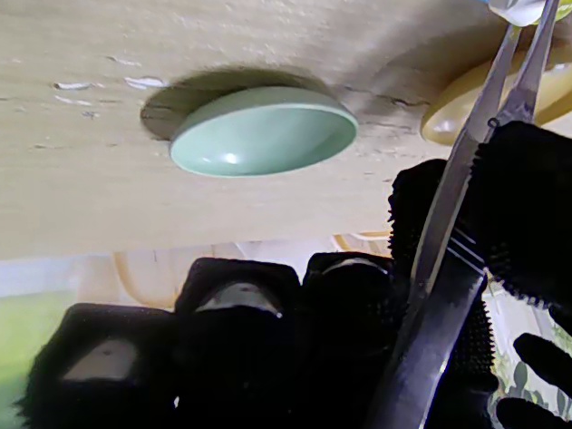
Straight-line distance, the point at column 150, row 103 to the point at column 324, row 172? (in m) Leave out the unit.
0.179

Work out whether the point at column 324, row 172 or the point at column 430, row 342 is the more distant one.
point at column 324, row 172

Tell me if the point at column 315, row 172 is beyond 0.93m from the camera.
no

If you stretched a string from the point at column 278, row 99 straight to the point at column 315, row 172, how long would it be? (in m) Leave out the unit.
0.175

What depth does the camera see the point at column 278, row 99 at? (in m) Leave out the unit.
0.223

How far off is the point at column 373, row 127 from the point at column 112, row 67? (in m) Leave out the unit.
0.163

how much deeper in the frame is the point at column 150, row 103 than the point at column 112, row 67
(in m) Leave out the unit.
0.035

